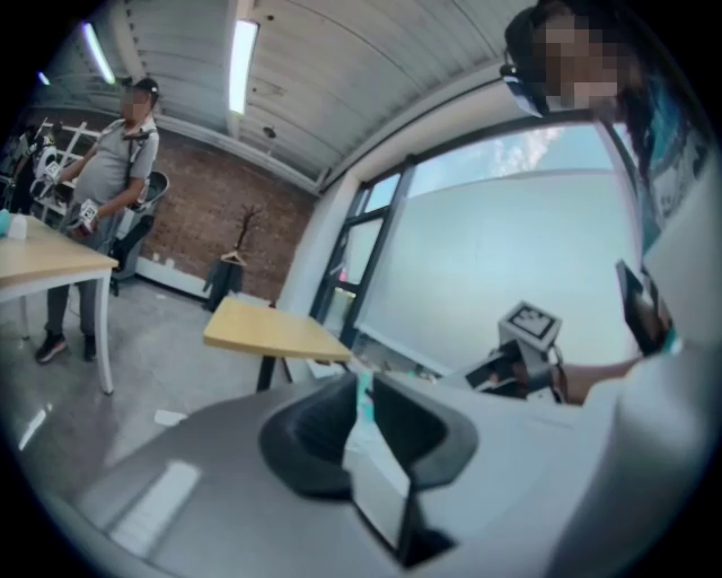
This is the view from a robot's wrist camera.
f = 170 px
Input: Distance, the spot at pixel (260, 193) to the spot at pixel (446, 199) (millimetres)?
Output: approx 2745 millimetres
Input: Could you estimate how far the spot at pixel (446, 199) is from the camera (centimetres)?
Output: About 132.7 centimetres from the camera.
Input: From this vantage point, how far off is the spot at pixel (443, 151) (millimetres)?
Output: The depth is 1387 millimetres.
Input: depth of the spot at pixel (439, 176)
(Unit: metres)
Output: It's roughly 1.446 metres from the lens.
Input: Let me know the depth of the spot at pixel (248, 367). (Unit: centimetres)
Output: The depth is 145.8 centimetres.
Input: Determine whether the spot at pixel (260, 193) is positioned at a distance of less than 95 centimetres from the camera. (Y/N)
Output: N
